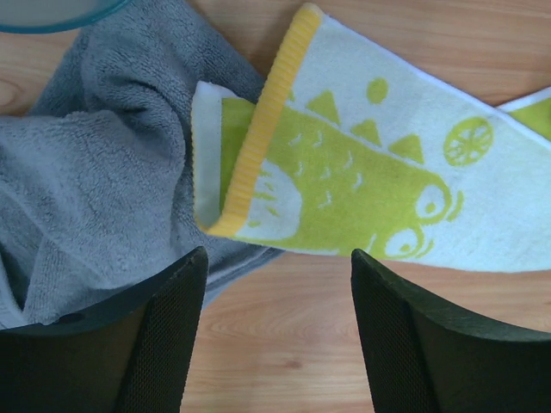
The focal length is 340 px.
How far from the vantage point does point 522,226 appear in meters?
0.259

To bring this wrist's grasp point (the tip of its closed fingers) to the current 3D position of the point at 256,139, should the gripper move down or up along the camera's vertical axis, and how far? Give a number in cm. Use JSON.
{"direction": "up", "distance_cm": 5.7}

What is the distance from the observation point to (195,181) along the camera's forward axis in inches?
7.65

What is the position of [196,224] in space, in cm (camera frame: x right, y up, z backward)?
(-5.3, -0.9, -21.0)

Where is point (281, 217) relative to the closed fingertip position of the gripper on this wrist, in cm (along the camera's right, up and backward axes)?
(0.1, 1.6, -4.8)

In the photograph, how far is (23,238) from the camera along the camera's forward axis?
22.1 cm

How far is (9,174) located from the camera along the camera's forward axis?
0.185m

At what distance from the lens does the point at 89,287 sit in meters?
0.224

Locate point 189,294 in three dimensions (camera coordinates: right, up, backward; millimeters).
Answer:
(-32, -30, -116)

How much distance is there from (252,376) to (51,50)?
0.321 m

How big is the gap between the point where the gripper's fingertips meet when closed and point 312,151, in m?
0.071

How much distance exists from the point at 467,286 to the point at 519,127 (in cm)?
14.6

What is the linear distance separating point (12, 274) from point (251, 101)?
8.20 inches

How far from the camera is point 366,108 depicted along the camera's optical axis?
0.204 m

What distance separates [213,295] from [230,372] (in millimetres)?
128

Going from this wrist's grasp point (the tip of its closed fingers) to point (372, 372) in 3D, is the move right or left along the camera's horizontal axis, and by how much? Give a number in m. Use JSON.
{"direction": "right", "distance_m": 0.031}

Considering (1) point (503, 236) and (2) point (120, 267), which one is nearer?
(2) point (120, 267)

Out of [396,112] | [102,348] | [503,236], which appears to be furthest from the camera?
[503,236]

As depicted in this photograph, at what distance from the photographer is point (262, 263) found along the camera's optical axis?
0.811 feet

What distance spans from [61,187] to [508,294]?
361mm

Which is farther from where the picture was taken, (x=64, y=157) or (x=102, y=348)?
(x=64, y=157)

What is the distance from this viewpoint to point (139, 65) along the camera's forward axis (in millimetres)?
160

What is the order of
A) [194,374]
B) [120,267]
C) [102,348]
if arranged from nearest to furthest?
1. [102,348]
2. [120,267]
3. [194,374]

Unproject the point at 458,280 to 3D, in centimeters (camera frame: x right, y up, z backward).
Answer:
(15.7, -6.3, -29.5)

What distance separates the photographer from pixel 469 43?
20.1cm

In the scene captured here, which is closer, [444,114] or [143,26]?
[143,26]

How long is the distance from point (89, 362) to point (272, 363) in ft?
1.012
